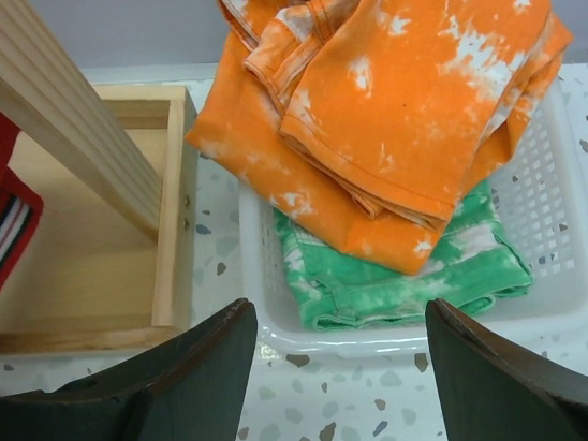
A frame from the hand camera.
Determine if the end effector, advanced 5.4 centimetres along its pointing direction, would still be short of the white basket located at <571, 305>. yes
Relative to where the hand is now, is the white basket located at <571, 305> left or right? My answer: right.
